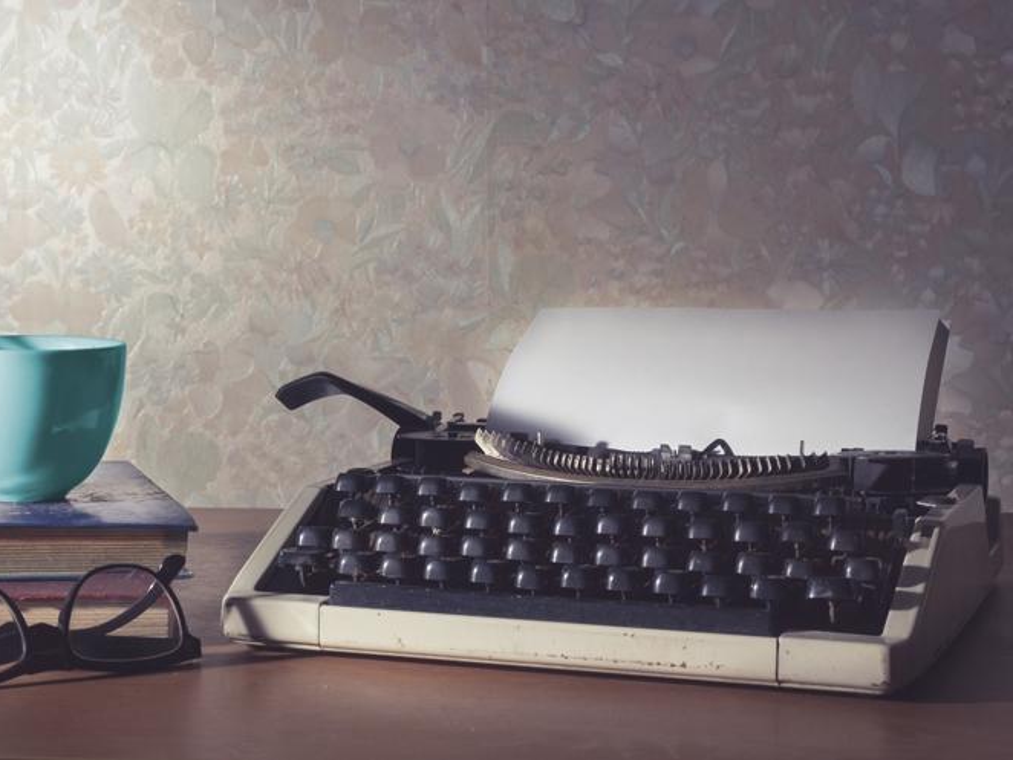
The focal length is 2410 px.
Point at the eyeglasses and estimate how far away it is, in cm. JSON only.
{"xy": [14, 647], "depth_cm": 101.2}
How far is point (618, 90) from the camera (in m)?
1.385
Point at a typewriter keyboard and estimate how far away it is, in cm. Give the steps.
Pixel: (599, 552)
Endpoints: (286, 543), (897, 566)
Apparent size = √((897 − 286)² + (566 − 543)²) = 611 px
Physical size ≈ 26.3 cm
Depth = focal length × physical size / apparent size = 2410 × 26.3 / 611 = 103.7 cm
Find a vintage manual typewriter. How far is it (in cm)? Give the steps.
Pixel: (652, 511)
Endpoints: (248, 560), (983, 474)
Apparent size = √((983 − 248)² + (560 − 474)²) = 740 px
Physical size ≈ 32.7 cm
Depth = focal length × physical size / apparent size = 2410 × 32.7 / 740 = 106.5 cm
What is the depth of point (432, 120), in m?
1.403
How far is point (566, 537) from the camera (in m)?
1.042
